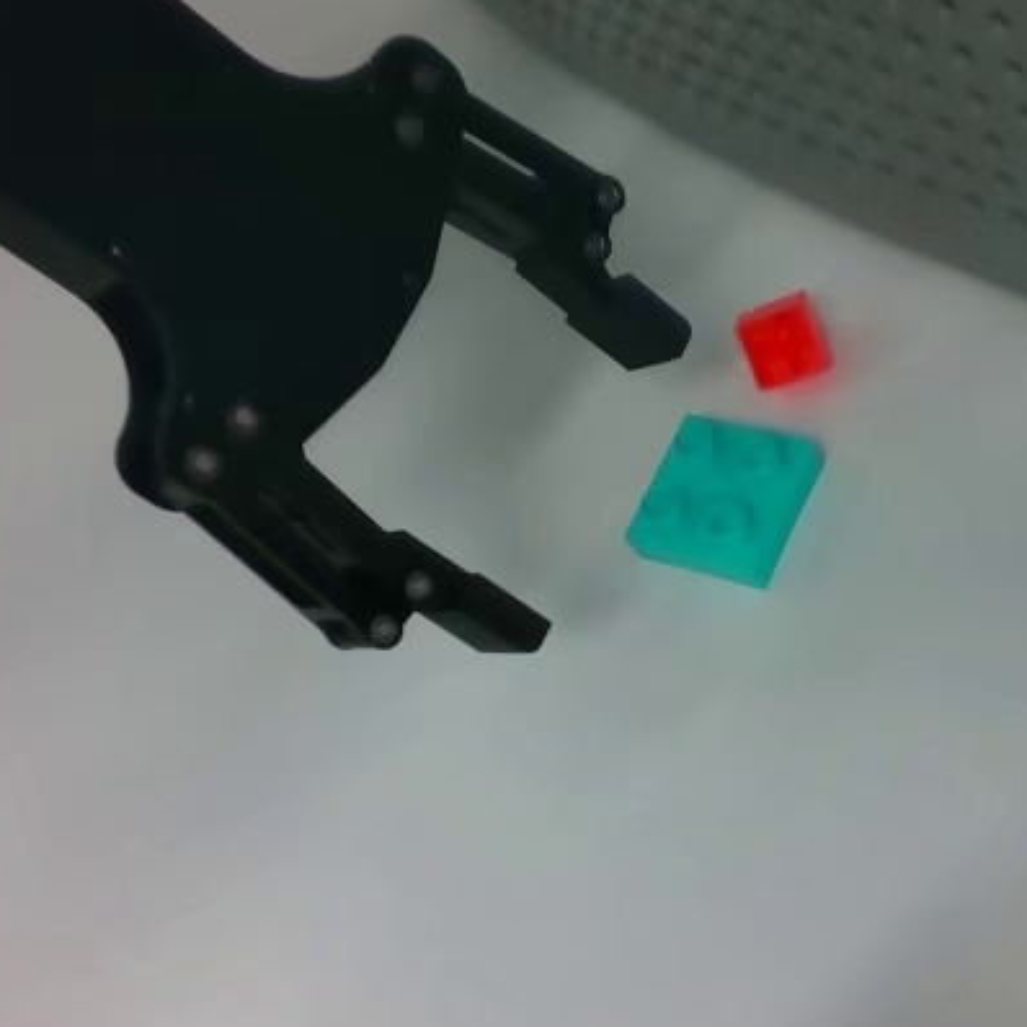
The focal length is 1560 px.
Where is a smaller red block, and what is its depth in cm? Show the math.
Position in the image: (785, 344)
Edge pixels: (768, 302), (802, 386)
Size in the image = √((802 − 768)² + (386 − 302)²) = 91 px
True size ≈ 1.9 cm
Distance = focal length × true size / size in the image = 1560 × 1.9 / 91 = 32.6 cm
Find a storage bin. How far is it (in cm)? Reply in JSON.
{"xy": [1005, 89], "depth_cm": 24.7}
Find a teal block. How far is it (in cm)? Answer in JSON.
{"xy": [726, 501], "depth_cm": 31.5}
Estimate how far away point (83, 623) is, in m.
0.40
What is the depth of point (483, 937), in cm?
30.5
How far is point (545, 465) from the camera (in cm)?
35.5
